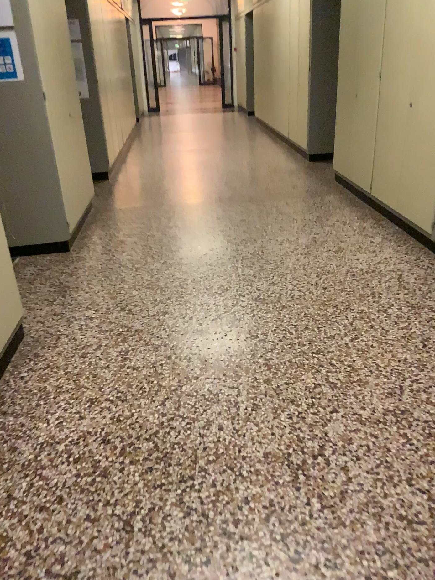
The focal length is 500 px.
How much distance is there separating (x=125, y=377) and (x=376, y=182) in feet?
9.86

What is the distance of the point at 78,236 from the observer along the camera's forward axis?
14.1 ft

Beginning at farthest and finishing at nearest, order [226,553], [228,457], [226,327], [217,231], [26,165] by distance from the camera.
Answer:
[217,231] → [26,165] → [226,327] → [228,457] → [226,553]

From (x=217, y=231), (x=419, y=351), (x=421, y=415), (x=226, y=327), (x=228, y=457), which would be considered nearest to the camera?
(x=228, y=457)

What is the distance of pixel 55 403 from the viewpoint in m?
2.21

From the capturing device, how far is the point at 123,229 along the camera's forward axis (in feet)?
14.5

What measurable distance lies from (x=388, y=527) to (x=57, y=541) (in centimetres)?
103

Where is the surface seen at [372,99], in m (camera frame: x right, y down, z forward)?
(1.34, -1.64, 4.30)

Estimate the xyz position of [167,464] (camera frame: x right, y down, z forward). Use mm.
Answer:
(-182, 639, 1845)

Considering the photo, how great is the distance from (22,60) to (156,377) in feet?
7.88

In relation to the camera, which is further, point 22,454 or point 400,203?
point 400,203

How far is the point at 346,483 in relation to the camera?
173 cm

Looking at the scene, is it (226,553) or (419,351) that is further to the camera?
(419,351)

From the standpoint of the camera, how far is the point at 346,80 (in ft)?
16.1

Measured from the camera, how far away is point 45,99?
3.52m

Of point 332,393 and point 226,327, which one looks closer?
point 332,393

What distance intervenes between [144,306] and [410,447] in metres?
1.71

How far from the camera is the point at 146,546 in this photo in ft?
5.04

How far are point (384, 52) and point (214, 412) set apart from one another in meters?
3.35

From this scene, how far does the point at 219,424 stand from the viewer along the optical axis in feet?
6.68

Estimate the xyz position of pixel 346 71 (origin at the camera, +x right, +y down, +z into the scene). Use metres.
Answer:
(1.27, -2.16, 4.92)

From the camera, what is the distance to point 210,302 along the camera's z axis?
9.98 feet

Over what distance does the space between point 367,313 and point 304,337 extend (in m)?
0.44
